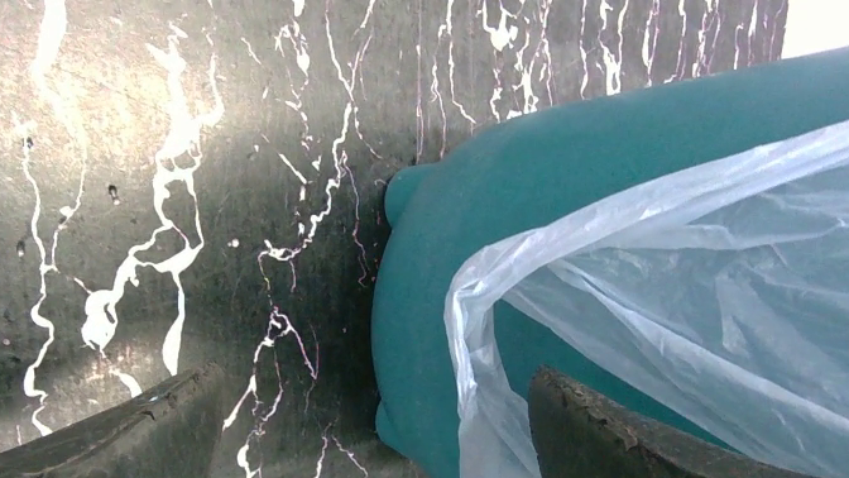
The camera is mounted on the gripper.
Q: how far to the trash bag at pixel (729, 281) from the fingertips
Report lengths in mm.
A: 90 mm.
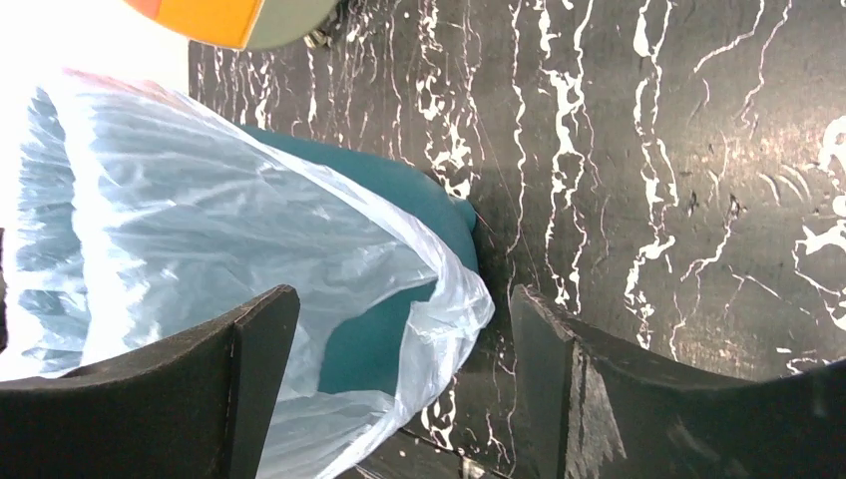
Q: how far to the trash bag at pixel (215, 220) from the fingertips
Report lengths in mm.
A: 75 mm.
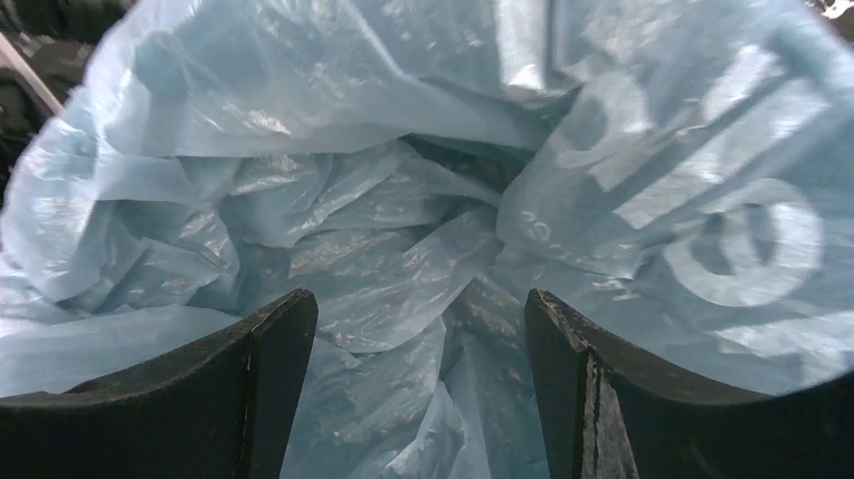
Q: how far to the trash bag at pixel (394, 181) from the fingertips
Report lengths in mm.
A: 94 mm.
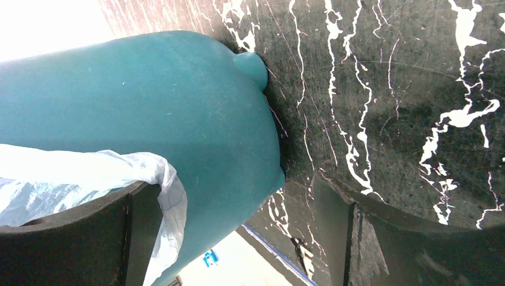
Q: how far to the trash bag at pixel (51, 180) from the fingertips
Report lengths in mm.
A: 93 mm.
